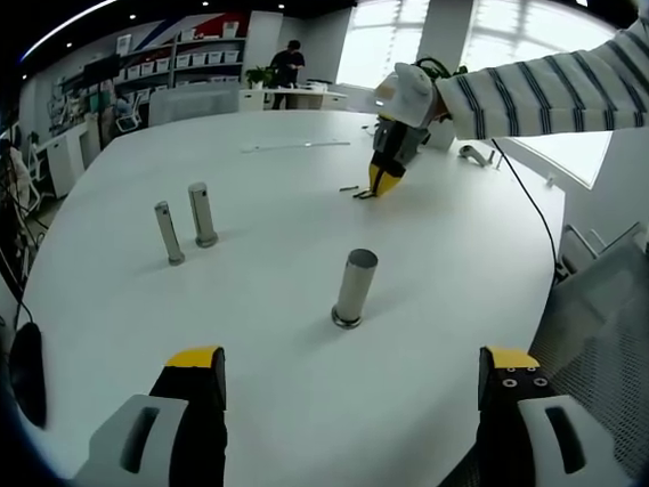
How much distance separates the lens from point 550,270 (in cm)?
27.3

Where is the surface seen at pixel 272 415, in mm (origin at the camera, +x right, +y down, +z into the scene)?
(-36, 107, 121)

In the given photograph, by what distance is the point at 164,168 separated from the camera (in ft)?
1.269

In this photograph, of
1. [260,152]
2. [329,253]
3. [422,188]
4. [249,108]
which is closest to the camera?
[329,253]

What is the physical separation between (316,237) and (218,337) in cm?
15.1

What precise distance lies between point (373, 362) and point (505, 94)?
1.135ft

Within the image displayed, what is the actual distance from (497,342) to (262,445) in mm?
216

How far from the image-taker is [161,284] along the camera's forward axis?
0.187 metres

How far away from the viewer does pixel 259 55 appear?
3652 mm

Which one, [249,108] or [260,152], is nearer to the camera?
[260,152]

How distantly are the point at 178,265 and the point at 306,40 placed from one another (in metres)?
5.654

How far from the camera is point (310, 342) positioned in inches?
6.63

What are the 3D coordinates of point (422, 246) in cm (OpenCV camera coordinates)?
(11.9, 0.4, 27.8)

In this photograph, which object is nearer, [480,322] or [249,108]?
[480,322]

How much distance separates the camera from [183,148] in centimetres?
48.2

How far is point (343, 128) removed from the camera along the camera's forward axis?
781mm

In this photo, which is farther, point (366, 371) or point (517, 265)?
point (517, 265)

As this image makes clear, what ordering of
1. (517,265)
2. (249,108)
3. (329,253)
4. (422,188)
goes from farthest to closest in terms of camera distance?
(249,108)
(422,188)
(517,265)
(329,253)

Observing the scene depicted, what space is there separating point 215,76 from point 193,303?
5.118m

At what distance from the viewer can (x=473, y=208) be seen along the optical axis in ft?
1.325

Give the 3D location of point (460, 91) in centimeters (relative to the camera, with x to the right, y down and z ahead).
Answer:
(17.1, -20.1, 23.2)

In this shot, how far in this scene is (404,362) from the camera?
0.524 ft

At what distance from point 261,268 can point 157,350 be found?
12.3 cm
